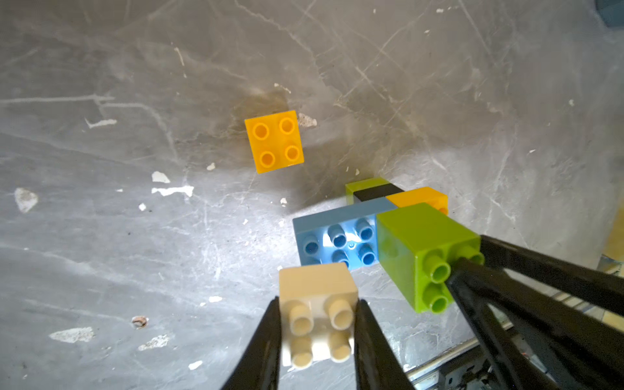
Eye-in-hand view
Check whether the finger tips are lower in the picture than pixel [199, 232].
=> Yes.
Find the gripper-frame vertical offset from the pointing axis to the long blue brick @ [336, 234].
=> A correction of 1.2 cm up.
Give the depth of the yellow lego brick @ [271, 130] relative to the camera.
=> Depth: 13.3 cm.
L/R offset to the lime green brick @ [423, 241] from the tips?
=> Should be 5.0 cm to the right.
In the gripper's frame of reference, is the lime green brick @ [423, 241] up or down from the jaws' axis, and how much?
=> Move 2.4 cm up.
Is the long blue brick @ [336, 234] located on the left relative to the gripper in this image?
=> no
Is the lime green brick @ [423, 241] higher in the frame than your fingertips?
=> Yes.
